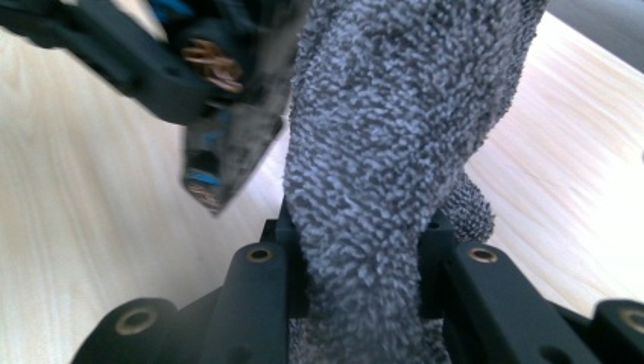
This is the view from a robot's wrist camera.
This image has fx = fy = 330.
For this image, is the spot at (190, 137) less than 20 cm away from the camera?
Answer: Yes
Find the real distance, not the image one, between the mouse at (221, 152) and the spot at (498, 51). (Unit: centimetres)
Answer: Approx. 9.9 cm
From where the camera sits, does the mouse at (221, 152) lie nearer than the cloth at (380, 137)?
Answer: No
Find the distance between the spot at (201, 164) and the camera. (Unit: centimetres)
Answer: Approx. 14.1 cm
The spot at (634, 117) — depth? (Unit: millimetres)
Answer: Approx. 305 mm
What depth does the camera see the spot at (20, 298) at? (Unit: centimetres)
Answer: Approx. 21.4 cm
